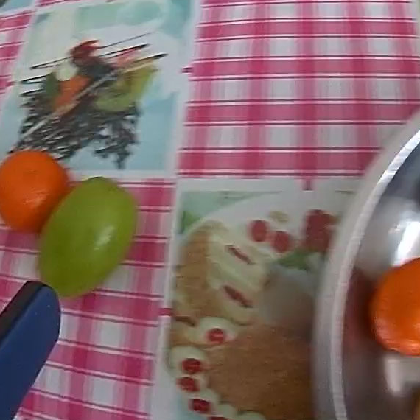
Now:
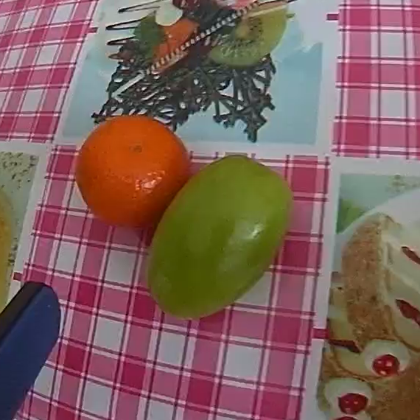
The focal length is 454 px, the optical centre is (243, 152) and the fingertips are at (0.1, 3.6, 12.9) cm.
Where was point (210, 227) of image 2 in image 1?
[78, 232]
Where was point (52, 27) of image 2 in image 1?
out of view
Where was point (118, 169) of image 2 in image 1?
[17, 190]
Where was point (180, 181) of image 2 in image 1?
[59, 198]
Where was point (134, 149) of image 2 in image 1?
[28, 175]
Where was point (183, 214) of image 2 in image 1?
[59, 223]
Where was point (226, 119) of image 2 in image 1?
[102, 153]
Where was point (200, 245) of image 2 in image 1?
[70, 246]
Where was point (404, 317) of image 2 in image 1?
[230, 298]
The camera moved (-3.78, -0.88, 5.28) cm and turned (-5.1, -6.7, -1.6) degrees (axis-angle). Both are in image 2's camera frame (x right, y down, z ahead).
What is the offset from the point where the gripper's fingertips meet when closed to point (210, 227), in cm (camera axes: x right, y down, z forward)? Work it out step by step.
Match in image 1: (78, 232)
Lens distortion: too large to triangulate
Estimated depth: about 12.8 cm
Right of the camera = (x - centre x) * depth / focal length = (210 - 243) * 12.8 / 454 = -0.9 cm
Down from the camera = (y - centre y) * depth / focal length = (227 - 152) * 12.8 / 454 = 2.1 cm
From the fingertips = (right, down, depth) - fingertips = (-0.9, 2.1, 12.8) - (0.1, 3.6, 12.9) = (-1.0, -1.5, -0.1) cm
Between the fingers? maybe
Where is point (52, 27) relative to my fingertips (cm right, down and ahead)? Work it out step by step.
Match in image 1: out of view, so can't triangulate
Estimated depth: about 22.3 cm
Right of the camera: about -10.3 cm
Down from the camera: about -6.7 cm
From the fingertips = (right, down, depth) - fingertips = (-10.3, -6.7, 22.3) - (0.1, 3.6, 12.9) = (-10.4, -10.3, 9.4) cm
Between the fingers? no
